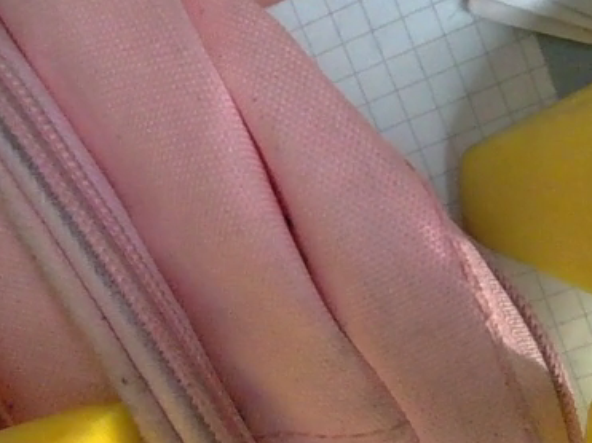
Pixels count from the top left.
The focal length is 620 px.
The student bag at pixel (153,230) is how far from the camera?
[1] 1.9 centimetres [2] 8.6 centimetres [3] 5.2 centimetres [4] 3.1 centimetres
[2]
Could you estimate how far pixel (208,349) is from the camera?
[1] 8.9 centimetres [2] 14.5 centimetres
[1]
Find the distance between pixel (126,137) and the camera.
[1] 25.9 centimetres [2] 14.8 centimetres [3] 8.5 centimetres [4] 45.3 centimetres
[3]
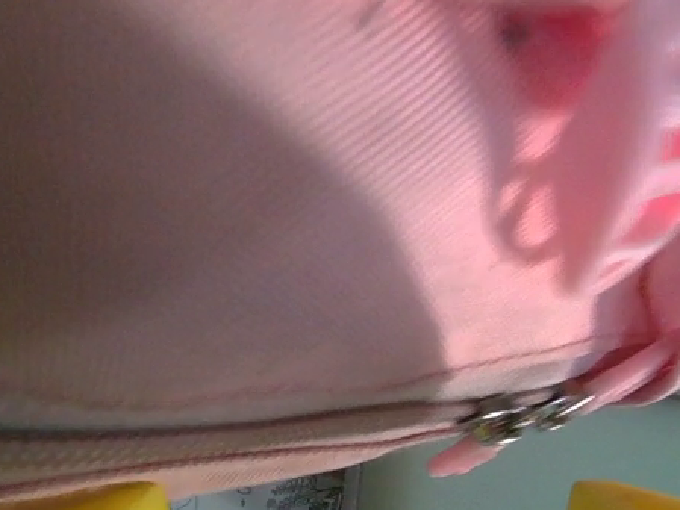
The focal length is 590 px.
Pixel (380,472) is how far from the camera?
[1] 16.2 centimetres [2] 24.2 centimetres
[1]
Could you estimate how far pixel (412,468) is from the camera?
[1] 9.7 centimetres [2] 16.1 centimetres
[2]
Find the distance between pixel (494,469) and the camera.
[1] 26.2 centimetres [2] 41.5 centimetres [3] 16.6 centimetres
[3]
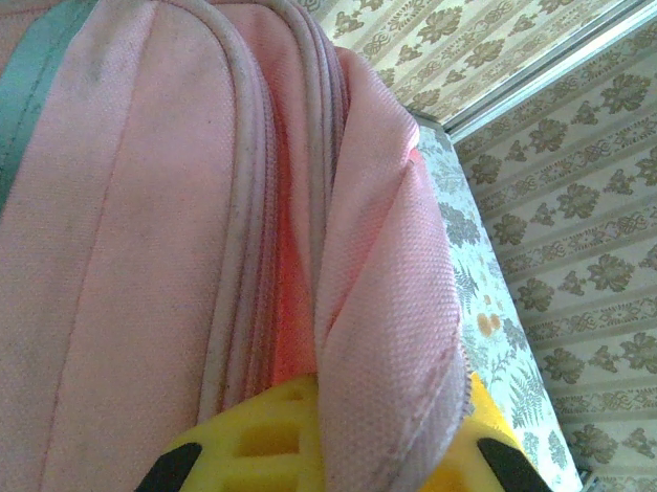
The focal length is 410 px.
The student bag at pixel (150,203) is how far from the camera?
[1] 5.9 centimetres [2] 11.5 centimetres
[2]
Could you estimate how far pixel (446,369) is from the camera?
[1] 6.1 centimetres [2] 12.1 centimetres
[1]
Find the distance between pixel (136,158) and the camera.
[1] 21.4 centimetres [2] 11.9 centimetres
[2]
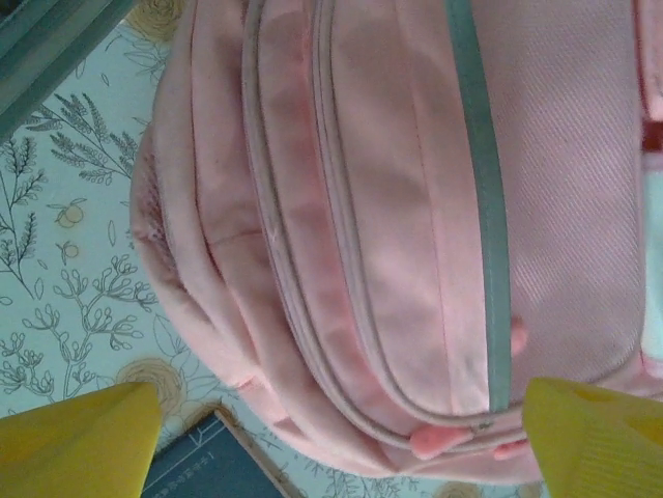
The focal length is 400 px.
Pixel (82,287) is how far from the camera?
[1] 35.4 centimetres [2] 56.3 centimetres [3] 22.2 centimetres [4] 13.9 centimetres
[3]
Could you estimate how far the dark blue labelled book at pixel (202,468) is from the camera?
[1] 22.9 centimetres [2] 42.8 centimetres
[1]
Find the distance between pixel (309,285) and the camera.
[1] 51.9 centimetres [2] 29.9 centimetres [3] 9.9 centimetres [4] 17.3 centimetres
[4]
